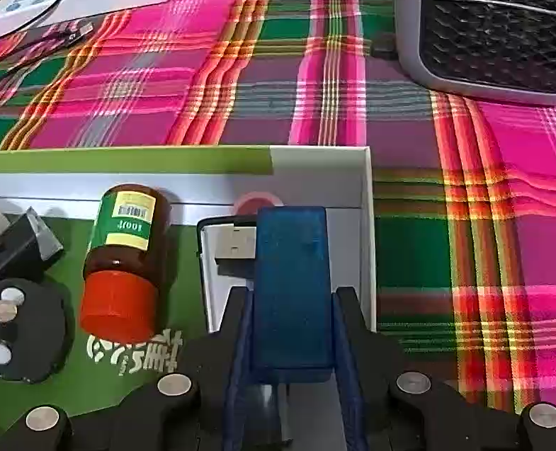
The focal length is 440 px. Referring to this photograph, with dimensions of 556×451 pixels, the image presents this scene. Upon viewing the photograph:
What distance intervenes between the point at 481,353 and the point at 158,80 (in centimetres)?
23.9

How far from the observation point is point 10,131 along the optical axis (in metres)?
0.253

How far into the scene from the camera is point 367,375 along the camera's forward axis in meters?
0.082

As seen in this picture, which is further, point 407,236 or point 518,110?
point 518,110

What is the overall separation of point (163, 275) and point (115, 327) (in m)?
0.028

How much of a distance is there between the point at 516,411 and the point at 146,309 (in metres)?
0.131

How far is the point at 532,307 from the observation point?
14.5cm

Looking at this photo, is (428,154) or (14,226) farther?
(428,154)

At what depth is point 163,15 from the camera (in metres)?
0.337

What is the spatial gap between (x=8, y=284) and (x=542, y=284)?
0.706 ft

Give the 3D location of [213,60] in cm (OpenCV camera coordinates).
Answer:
(-4.3, -10.9, 27.3)

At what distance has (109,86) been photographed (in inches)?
10.50

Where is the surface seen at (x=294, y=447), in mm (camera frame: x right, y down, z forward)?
(5, 71, 127)

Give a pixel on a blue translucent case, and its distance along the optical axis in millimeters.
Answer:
[292, 283], 119 millimeters

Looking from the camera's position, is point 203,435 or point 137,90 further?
point 137,90

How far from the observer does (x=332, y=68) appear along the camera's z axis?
24.8 cm

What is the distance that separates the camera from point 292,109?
23.2 cm

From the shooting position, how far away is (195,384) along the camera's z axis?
7.9 cm
